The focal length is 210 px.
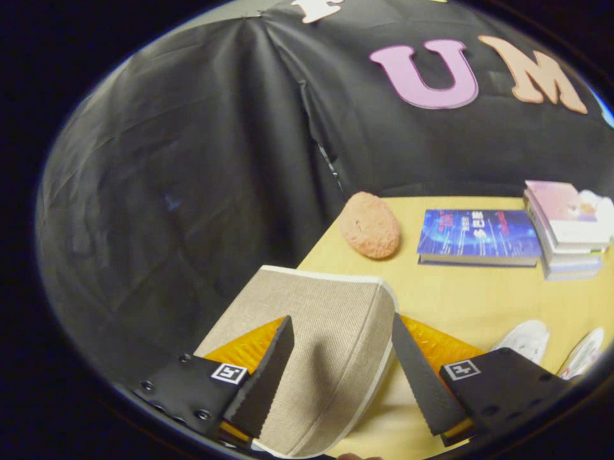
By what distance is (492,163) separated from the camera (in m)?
0.442

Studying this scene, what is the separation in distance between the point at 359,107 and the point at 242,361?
803mm

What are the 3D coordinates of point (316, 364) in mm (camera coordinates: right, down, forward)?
(2, 130, 143)

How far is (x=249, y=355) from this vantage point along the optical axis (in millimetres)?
88

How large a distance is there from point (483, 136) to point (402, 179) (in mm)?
362

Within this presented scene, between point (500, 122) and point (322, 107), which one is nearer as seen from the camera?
point (500, 122)

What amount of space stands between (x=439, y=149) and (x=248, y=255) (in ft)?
2.404

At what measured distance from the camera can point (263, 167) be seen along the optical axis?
2.118 feet

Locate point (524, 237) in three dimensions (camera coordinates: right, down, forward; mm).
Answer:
(436, 11, 250)

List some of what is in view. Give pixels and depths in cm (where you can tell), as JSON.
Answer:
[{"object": "blue book", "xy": [480, 236], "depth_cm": 32.3}, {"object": "beige fabric storage box", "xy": [329, 300]}, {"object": "yellow table", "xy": [483, 300], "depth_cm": 24.6}]

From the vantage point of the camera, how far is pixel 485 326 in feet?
0.684

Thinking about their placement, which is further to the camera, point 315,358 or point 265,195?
point 265,195

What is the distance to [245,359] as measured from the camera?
84 millimetres

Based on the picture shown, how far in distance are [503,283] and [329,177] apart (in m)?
0.734

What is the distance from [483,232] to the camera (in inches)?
12.83

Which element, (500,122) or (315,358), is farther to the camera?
(500,122)

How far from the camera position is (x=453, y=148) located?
510 millimetres

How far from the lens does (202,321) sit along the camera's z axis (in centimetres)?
52.7
